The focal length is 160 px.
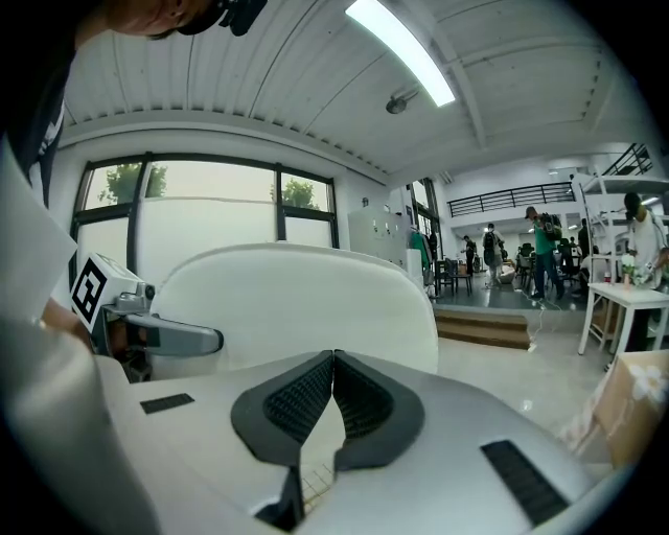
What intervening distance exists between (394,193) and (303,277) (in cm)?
373.1

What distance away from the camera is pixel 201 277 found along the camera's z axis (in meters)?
0.153

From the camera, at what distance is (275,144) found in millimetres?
1562

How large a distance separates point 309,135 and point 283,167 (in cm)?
57.1

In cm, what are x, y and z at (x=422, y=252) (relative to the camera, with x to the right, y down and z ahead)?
(182.7, -42.3, 300.2)

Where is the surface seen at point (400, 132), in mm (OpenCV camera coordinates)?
(922, -1946, 1664)

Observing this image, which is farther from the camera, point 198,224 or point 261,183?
point 261,183

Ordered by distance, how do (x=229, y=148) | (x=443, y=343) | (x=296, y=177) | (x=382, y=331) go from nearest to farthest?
(x=382, y=331) < (x=229, y=148) < (x=443, y=343) < (x=296, y=177)

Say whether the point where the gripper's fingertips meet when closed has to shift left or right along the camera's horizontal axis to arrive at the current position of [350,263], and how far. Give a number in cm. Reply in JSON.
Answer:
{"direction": "right", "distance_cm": 2.9}

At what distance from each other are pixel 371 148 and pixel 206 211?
2.454 metres

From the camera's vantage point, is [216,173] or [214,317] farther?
[216,173]

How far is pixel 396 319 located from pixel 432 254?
362.2 centimetres

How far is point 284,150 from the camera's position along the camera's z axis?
164.7cm

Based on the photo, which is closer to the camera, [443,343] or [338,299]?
[338,299]

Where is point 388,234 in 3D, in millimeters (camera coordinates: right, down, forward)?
(764, -539, 2134)

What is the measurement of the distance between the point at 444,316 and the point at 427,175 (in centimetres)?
241.3

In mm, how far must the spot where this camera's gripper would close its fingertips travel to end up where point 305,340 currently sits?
83

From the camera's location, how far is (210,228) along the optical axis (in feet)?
4.850

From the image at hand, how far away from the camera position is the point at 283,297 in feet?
0.590

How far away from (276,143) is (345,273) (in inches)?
87.12

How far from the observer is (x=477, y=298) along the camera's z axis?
2.391m

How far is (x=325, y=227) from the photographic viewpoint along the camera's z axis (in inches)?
94.36

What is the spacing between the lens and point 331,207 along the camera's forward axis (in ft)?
8.000

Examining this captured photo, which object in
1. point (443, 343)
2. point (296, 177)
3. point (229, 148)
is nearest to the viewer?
point (229, 148)

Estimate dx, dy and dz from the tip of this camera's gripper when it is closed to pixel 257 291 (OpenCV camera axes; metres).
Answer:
(-0.081, -0.032, 0.065)

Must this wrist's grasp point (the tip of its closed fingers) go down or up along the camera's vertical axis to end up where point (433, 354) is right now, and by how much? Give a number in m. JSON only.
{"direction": "down", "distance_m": 0.092}

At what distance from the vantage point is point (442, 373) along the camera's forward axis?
1.206m
